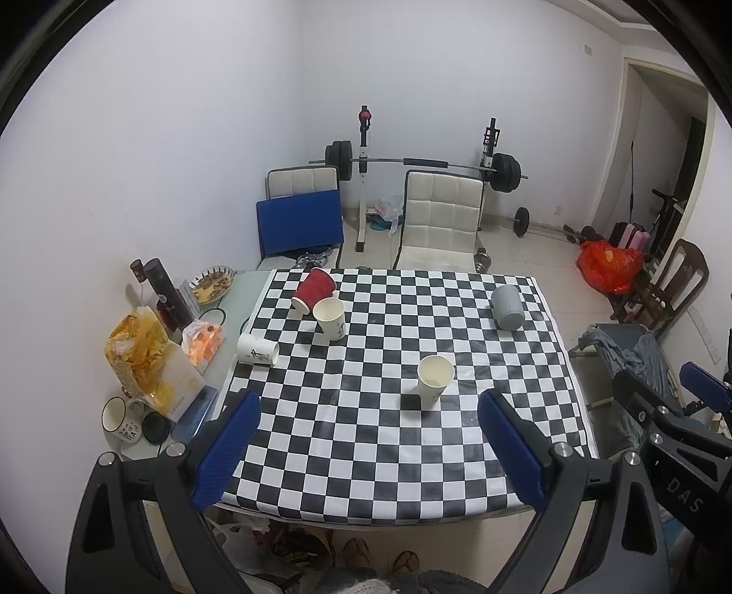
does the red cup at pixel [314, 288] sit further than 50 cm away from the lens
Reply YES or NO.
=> YES
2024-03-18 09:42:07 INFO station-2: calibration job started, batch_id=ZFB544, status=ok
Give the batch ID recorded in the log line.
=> ZFB544
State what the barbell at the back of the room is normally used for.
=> Weight training
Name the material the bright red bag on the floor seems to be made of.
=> Thin plastic
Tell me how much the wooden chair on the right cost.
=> Can't tell from the photo.
